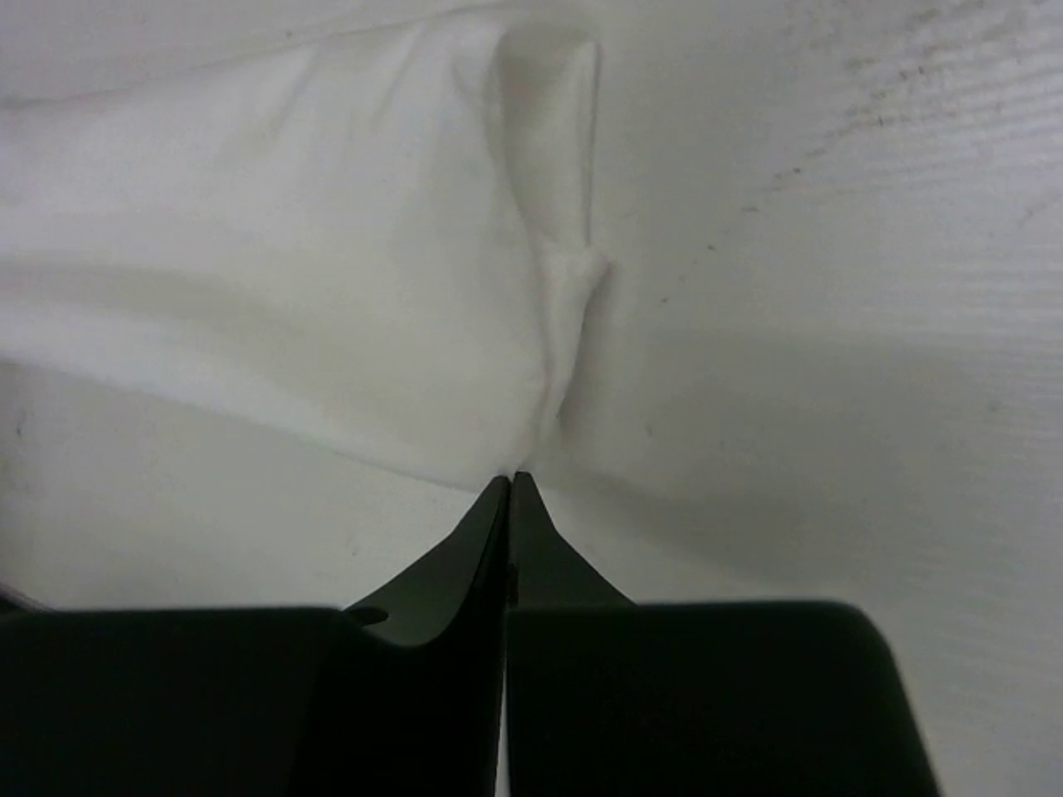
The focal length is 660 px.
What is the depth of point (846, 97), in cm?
13.4
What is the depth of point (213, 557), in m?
0.294
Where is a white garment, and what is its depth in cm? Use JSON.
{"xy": [323, 241], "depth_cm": 21.3}
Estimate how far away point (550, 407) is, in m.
0.181
